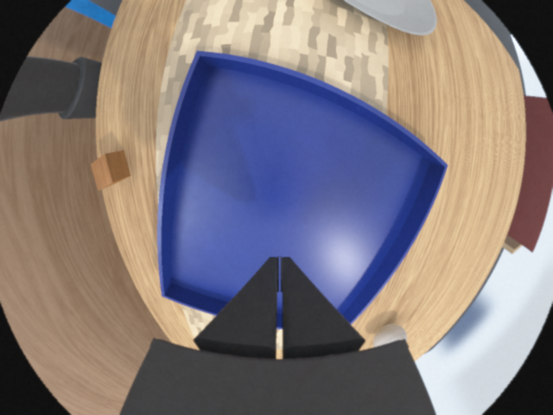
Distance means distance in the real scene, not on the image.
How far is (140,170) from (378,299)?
36.8cm

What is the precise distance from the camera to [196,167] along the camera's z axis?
0.150 m

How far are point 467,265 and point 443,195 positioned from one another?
26.7cm

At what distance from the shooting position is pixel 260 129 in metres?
0.141

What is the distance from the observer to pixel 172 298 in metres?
0.179

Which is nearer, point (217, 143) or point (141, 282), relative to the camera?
point (217, 143)

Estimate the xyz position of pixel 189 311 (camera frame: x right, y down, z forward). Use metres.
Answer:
(-0.134, 0.161, 0.226)

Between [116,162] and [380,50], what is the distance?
0.294 meters

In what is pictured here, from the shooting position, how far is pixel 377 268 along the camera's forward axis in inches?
7.83

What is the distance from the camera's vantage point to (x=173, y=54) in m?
0.111

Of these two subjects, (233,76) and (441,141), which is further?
(441,141)

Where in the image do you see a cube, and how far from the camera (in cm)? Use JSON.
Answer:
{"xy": [111, 169], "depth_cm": 12.4}

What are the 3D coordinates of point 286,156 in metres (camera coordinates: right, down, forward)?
(0.008, -0.043, 0.150)

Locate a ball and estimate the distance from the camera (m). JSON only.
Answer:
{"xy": [389, 335], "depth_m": 0.228}

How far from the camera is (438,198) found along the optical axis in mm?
174

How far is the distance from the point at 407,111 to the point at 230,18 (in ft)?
0.661

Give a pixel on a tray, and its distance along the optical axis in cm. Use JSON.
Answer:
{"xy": [285, 186], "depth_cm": 15.9}

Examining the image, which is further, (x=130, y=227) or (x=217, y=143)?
(x=130, y=227)

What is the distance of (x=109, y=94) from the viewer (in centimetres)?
11.7

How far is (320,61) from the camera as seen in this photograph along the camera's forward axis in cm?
12.2
